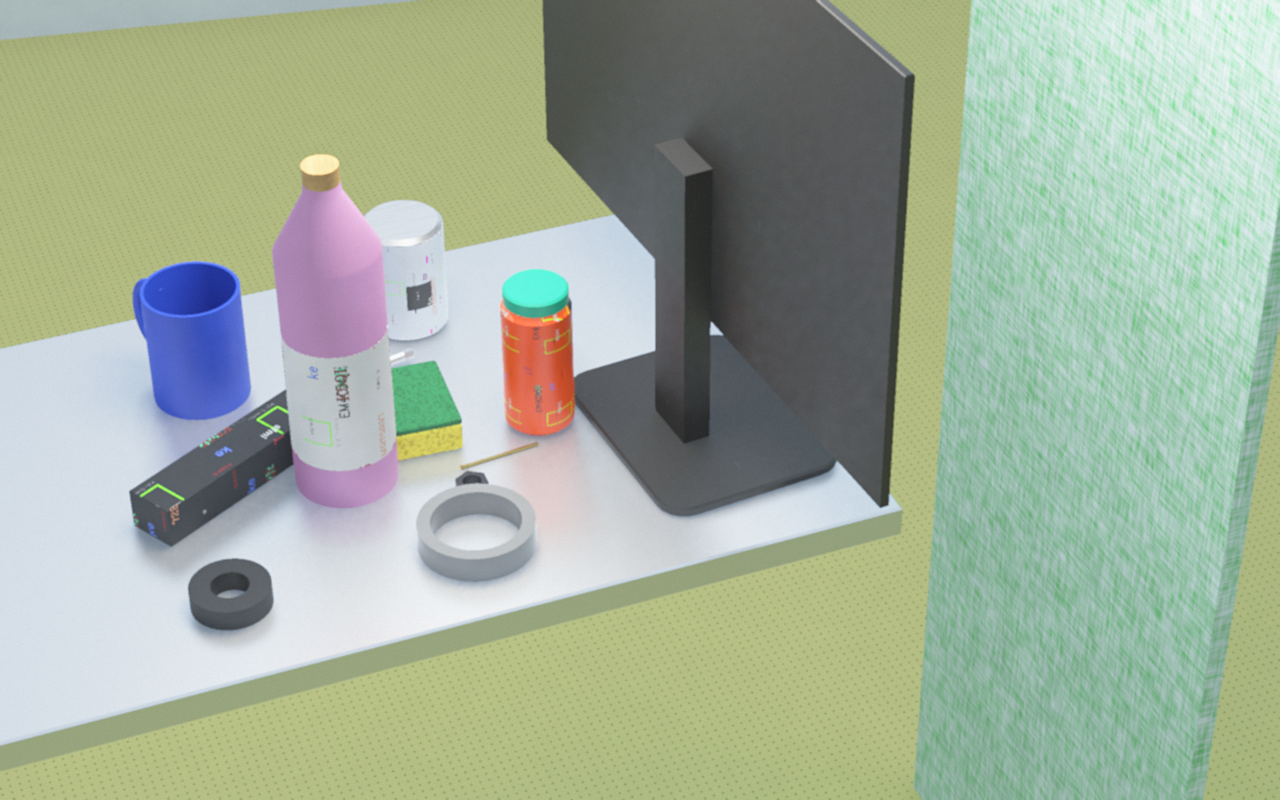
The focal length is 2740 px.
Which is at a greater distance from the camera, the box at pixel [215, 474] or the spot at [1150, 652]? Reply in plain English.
I think the spot at [1150, 652].
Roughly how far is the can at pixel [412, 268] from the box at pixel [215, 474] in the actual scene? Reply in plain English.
Just about 0.29 meters.
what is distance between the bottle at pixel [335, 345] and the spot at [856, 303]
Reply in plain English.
0.44 meters
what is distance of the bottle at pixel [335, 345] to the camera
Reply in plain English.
About 2.20 meters from the camera.
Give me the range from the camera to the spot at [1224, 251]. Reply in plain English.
It's 2.35 meters away.
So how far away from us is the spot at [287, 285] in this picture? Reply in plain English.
About 2.18 meters.
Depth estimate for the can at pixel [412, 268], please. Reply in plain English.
Depth: 2.45 meters.
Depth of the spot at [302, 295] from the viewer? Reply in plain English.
That's 2.18 meters.
